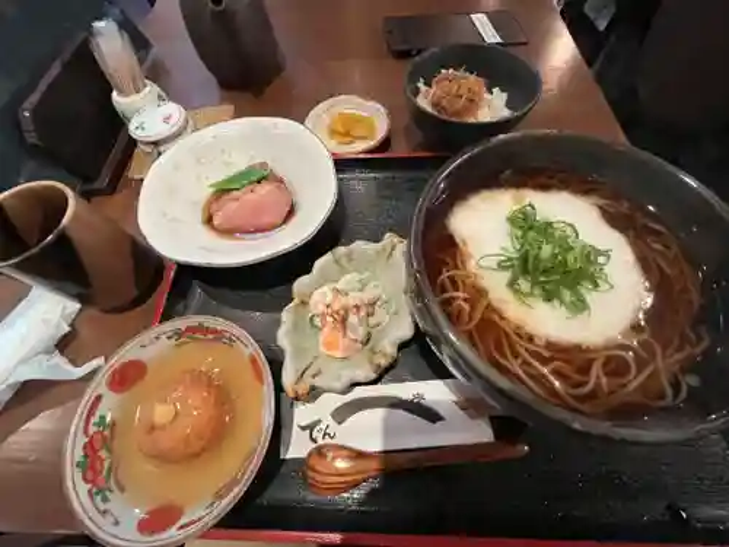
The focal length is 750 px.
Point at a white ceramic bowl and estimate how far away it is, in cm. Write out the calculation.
Pixel: (220, 161)
Edges: (139, 220), (331, 161)
Apparent size = sqrt((331 - 139)^2 + (220 - 161)^2) = 201 px
True size: about 17.9 cm
Depth = focal length * true size / apparent size = 750 * 17.9 / 201 = 66.8 cm
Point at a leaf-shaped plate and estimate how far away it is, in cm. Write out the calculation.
Pixel: (306, 334)
Edges: (295, 397), (398, 237)
Apparent size = sqrt((398 - 295)^2 + (397 - 237)^2) = 190 px
True size: about 14.4 cm
Depth = focal length * true size / apparent size = 750 * 14.4 / 190 = 56.8 cm
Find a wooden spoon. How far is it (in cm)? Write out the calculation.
Pixel: (372, 464)
Edges: (305, 470), (527, 447)
Apparent size = sqrt((527 - 305)^2 + (470 - 447)^2) = 223 px
True size: about 15.3 cm
Depth = focal length * true size / apparent size = 750 * 15.3 / 223 = 51.5 cm
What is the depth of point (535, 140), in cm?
54.8
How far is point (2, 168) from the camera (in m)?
0.675
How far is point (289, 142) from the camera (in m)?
0.683
